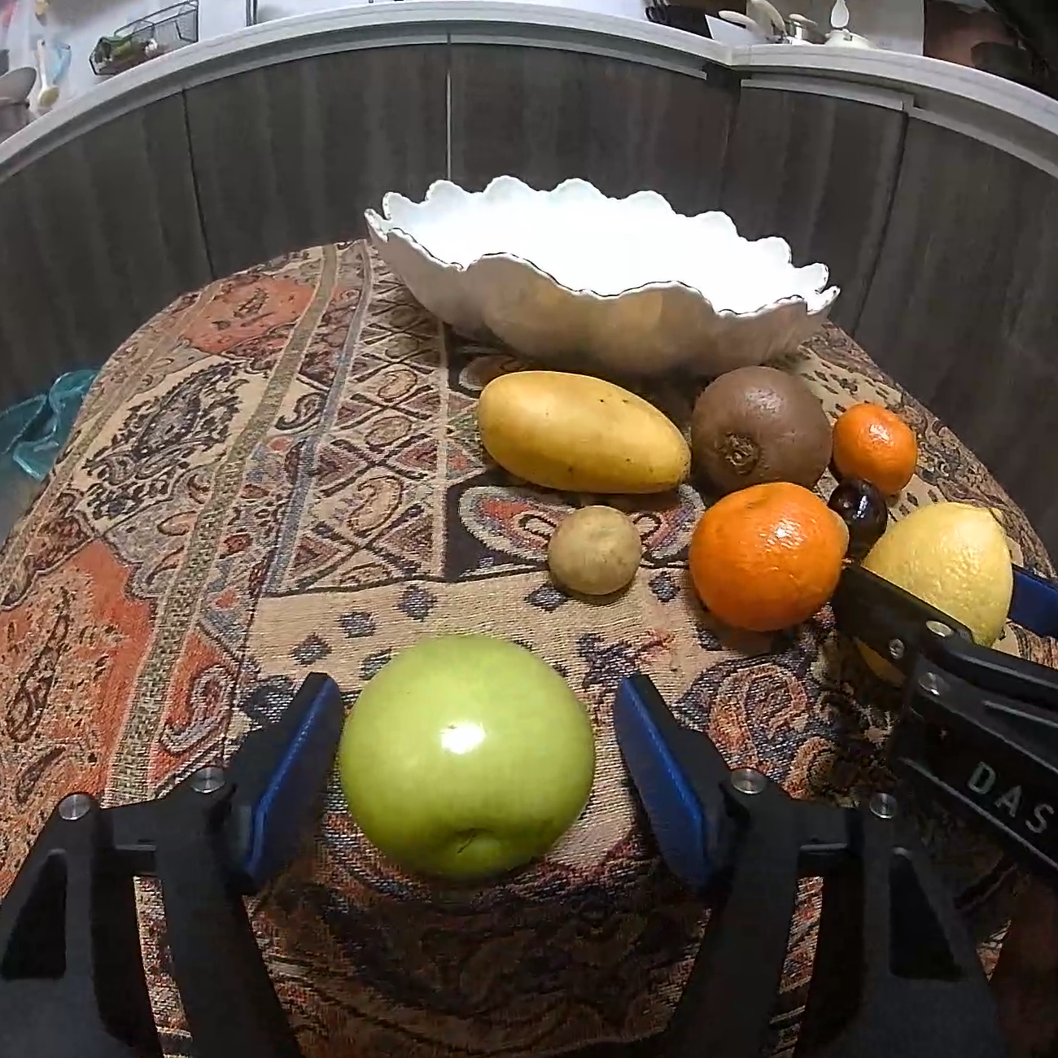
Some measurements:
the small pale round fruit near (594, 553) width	0.025m
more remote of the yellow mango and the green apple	The yellow mango
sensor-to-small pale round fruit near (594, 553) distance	0.133m
